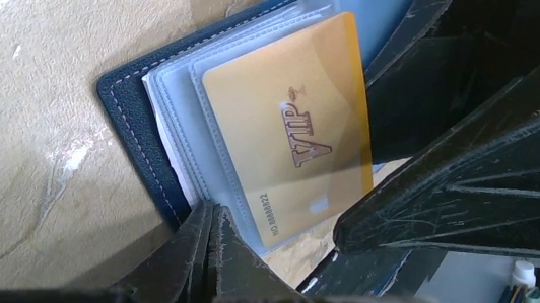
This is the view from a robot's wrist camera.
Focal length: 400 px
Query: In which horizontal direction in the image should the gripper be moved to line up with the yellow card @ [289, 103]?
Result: right
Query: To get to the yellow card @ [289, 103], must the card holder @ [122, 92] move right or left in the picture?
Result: right
